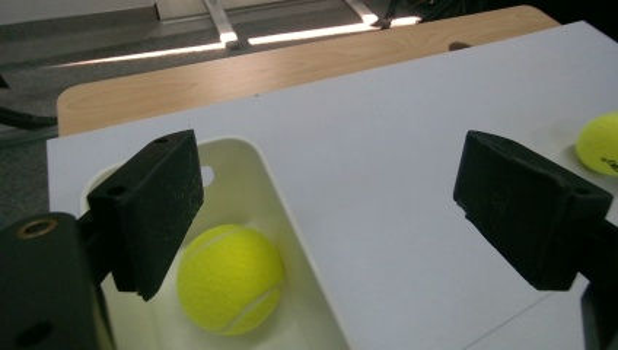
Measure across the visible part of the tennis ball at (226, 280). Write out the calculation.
Actual size ≈ 6.2 cm
Edge pixels: (177, 280), (282, 280)
Size in pixels = 282 - 177 = 105 px
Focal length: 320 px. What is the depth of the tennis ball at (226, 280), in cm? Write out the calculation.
Distance from the camera = focal length * actual size / size in pixels = 320 * 6.2 / 105 = 18.9 cm
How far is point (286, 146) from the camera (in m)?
0.317
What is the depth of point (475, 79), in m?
0.417
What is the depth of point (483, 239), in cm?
27.7
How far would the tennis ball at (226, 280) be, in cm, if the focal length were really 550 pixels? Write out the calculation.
Distance from the camera = focal length * actual size / size in pixels = 550 * 6.2 / 105 = 32.5 cm
